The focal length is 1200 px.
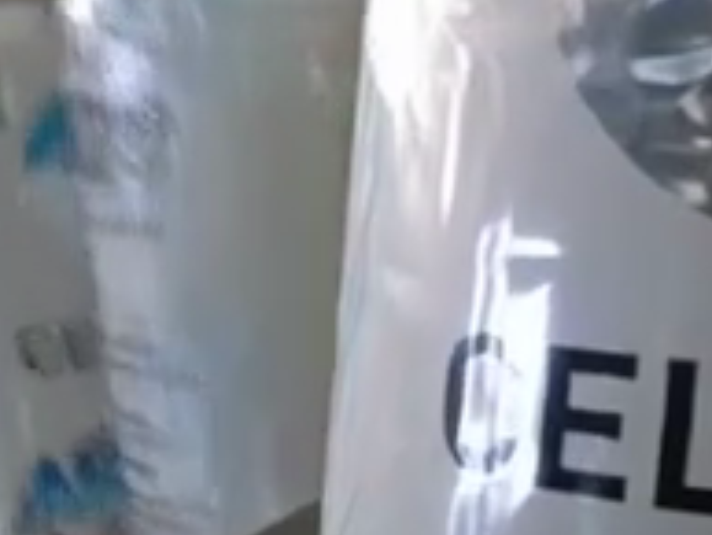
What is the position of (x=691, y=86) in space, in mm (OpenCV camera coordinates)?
(18, -10, 61)

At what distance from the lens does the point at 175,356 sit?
159 mm

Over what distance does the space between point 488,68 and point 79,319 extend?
0.457ft

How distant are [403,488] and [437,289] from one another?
12 mm

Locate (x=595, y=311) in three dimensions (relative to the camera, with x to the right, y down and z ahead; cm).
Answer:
(1.3, 0.2, 6.3)

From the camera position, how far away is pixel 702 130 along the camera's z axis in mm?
61

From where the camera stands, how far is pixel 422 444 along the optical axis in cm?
6.9

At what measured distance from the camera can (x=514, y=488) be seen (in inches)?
2.53

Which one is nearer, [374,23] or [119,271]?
[374,23]

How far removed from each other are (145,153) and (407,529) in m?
0.097

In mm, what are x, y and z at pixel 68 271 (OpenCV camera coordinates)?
(-43, 1, 195)

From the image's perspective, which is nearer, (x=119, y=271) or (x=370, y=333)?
(x=370, y=333)

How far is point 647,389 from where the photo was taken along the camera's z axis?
6.1 cm

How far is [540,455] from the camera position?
0.064 meters

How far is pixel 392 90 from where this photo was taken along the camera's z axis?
7.5 cm

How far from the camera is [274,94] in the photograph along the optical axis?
152 millimetres

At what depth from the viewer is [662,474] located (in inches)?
2.39

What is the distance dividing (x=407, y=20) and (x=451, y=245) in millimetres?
15

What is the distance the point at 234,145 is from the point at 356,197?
0.077 meters
